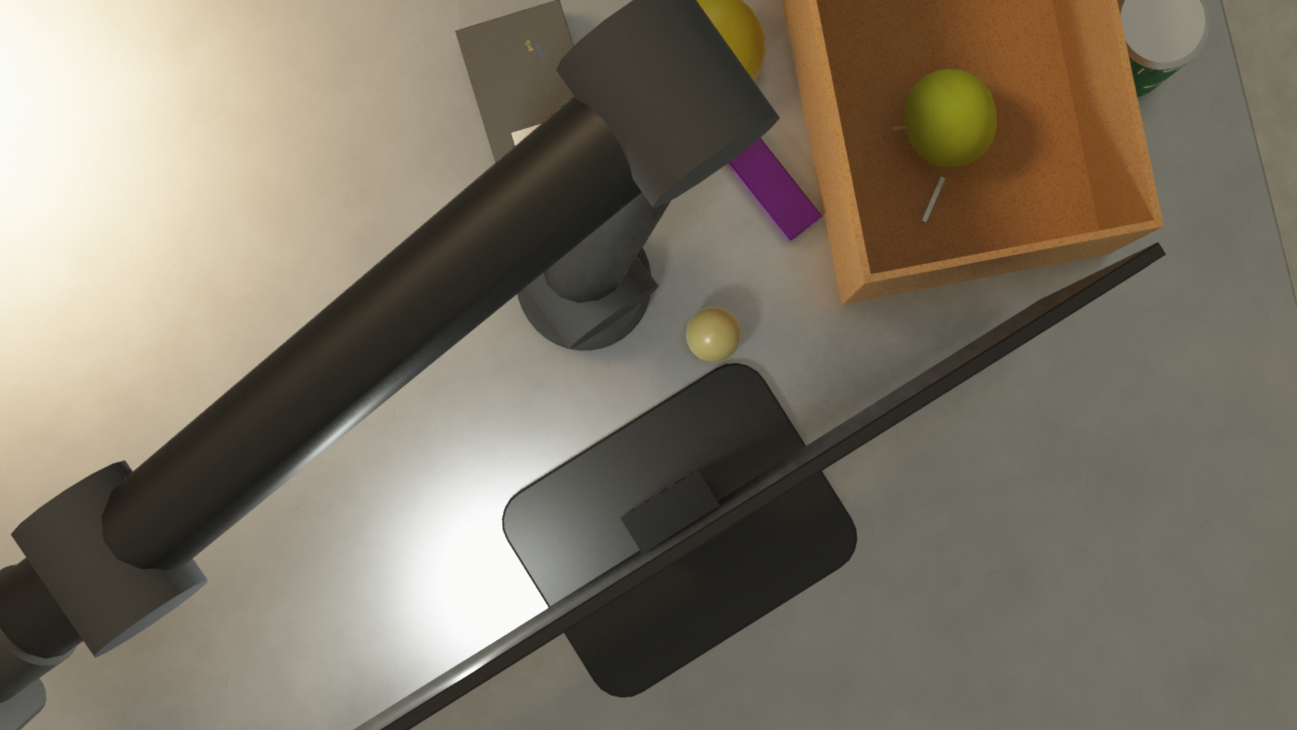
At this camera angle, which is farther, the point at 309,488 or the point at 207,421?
the point at 309,488

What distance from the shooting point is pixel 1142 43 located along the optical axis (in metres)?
1.529

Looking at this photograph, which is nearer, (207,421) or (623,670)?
(207,421)

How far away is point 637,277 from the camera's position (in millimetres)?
1506

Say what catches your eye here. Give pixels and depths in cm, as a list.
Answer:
- block (774, 191): 162.6 cm
- ball (713, 333): 160.0 cm

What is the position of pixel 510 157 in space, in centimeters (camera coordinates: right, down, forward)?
(-6.7, -10.0, 109.0)

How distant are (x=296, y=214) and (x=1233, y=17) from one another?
4.147 ft

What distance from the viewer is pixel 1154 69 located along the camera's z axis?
1.532 meters

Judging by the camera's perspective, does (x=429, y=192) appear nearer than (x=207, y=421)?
No

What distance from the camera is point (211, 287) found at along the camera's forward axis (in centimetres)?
164.2

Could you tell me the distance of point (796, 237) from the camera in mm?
1640

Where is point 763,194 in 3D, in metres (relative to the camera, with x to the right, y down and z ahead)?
(0.083, -0.124, 1.626)

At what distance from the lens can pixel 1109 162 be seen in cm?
156.9

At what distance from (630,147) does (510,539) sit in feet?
2.031

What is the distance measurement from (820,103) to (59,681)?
68.5cm

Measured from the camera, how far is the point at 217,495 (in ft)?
3.856

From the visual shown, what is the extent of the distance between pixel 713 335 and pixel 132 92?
464mm

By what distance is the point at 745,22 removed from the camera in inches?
62.37
